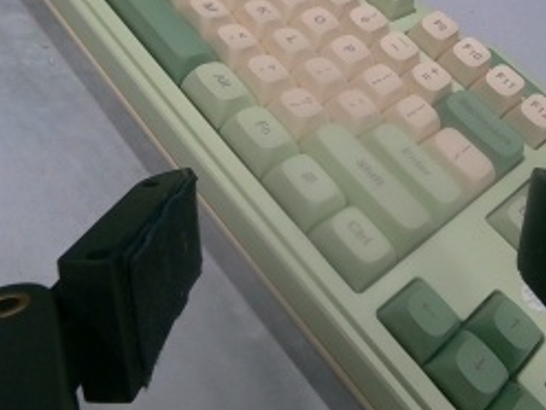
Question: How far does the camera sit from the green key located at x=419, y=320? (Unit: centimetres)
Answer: 13.1

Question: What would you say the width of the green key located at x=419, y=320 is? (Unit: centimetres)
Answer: 1.7

